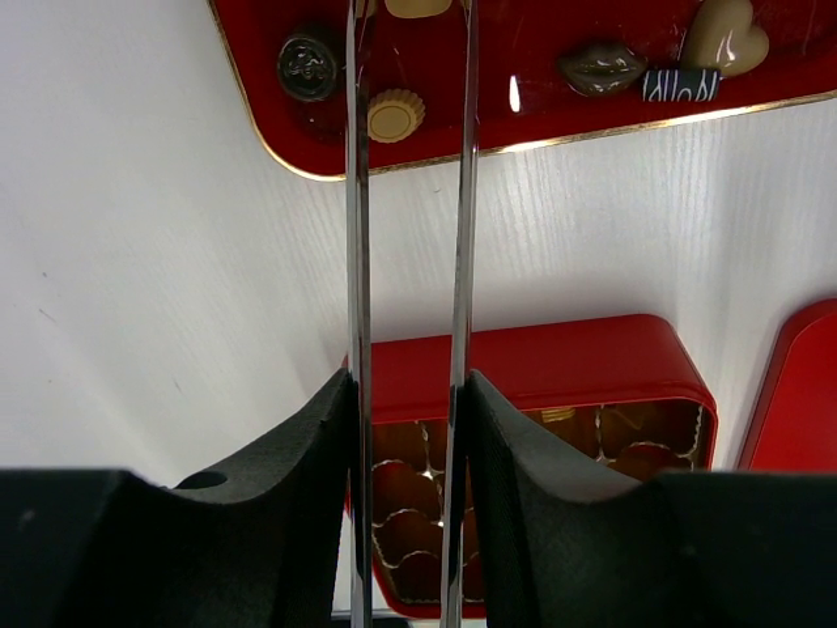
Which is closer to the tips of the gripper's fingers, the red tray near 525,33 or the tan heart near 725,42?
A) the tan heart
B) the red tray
B
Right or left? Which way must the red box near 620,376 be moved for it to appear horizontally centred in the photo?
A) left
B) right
A
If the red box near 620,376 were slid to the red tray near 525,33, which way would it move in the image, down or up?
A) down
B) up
B
